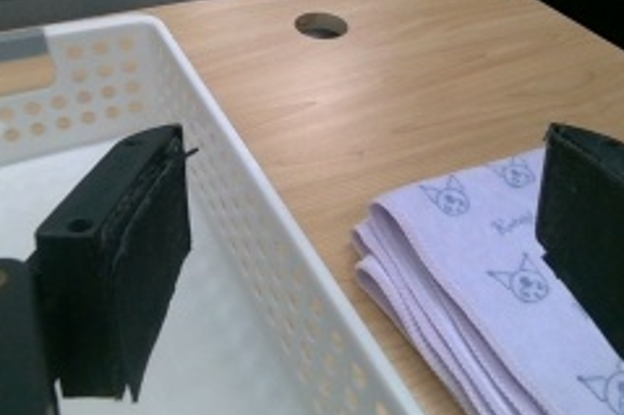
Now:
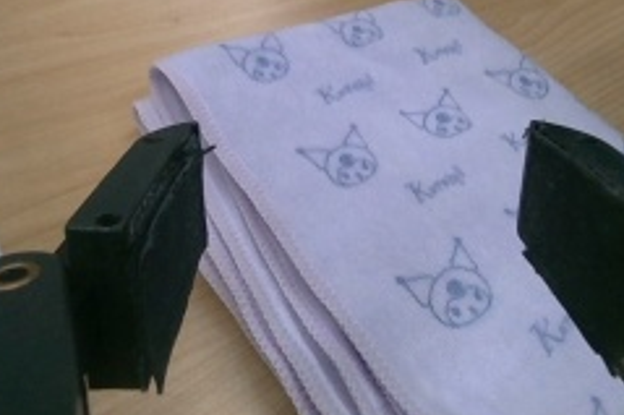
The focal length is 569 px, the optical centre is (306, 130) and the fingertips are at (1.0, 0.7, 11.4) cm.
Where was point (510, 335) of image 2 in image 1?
out of view
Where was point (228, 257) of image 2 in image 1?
[449, 353]
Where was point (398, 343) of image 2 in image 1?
out of view
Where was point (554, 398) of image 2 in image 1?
out of view
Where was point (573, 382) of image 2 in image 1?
out of view
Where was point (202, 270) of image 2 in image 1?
[429, 360]
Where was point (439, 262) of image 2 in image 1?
[609, 367]
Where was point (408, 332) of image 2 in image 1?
out of view
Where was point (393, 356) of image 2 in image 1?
out of view
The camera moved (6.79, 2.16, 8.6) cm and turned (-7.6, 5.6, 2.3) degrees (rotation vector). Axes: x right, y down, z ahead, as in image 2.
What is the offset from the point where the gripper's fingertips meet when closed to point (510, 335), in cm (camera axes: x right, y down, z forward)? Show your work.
Match in image 1: out of view, so can't triangulate
Depth by eye ~ 17.3 cm
Right of the camera = (x - centre x) * depth / focal length = (510 - 306) * 17.3 / 569 = 6.2 cm
Down from the camera = (y - centre y) * depth / focal length = (335 - 130) * 17.3 / 569 = 6.2 cm
Offset = (right, down, depth) - fingertips = (6.2, 6.2, 17.3) - (1.0, 0.7, 11.4) = (5.2, 5.5, 5.9) cm
Is that point where the fingertips would close? no
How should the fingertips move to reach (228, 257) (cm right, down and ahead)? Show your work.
Match in image 1: (449, 353)
Lens distortion: small
Corrected for the turn = (449, 353) rotated by (7.6, -5.6, -2.3) degrees = (393, 262)
Shift in x = 393 - 228 = 165 px
Pixels from centre = 393 - 306 = 87 px
Depth = (focal length * move right - pixels from centre * move ahead) / shift = (569 * 6.79 - 87 * 8.6) / 165 = (3863.51 - 748.2) / 165 = 3115.31 / 165 = 18.9 cm
Right of the camera = (x - centre x) * depth / focal length = (228 - 306) * 18.9 / 569 = -2.6 cm
Down from the camera = (y - centre y) * depth / focal length = (257 - 130) * 18.9 / 569 = 4.2 cm
Offset = (right, down, depth) - fingertips = (-2.6, 4.2, 18.9) - (1.0, 0.7, 11.4) = (-3.6, 3.5, 7.5) cm
Is that point where the fingertips would close? no
